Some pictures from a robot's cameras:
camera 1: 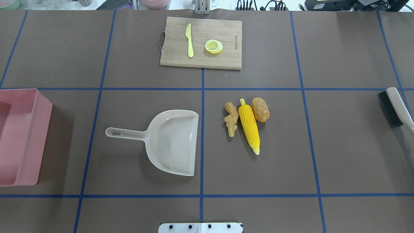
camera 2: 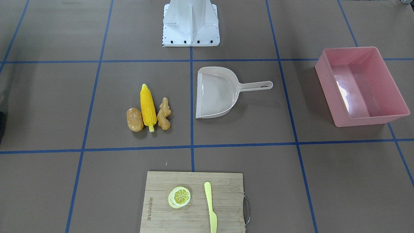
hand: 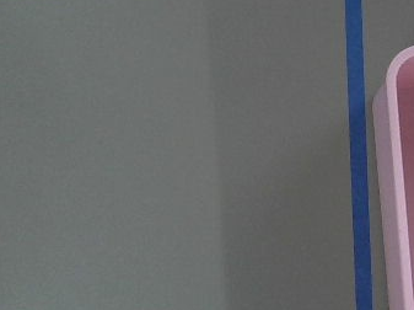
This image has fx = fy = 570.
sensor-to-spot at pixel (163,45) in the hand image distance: 34.6 cm
